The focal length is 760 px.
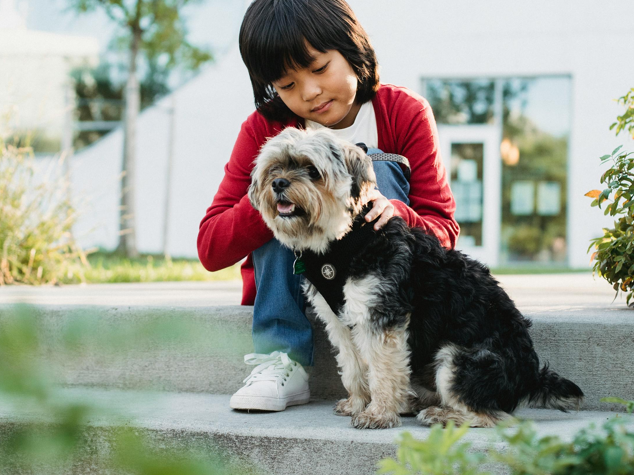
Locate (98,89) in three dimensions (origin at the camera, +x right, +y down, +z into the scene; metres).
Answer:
(-4.44, -3.03, 15.58)

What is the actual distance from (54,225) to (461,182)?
9.33 meters

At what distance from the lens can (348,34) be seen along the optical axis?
3007 millimetres

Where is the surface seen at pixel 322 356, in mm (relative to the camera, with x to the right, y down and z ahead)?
(25, 512, 3255)

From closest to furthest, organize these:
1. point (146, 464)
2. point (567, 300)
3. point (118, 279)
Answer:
point (146, 464), point (567, 300), point (118, 279)

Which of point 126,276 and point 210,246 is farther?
point 126,276

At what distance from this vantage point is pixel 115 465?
0.62m

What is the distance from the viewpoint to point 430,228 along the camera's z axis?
9.94ft

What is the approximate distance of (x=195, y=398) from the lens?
3.20 meters

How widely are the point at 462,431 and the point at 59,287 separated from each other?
4477mm

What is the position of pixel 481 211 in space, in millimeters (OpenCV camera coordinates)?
(2973, -477, 13564)

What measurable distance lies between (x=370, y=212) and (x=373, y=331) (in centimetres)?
44

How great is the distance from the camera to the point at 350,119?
3.33m

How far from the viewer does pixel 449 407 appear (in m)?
2.70

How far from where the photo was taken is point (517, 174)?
13380 millimetres

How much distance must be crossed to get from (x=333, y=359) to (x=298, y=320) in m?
0.28

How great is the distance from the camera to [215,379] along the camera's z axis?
3330mm

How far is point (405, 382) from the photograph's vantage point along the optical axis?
9.02 ft

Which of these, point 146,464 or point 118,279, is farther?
point 118,279

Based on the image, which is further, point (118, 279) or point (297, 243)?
point (118, 279)

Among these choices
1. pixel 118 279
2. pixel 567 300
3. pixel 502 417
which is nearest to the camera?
pixel 502 417

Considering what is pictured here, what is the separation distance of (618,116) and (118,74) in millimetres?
13146

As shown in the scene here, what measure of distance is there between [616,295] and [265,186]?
74.4 inches
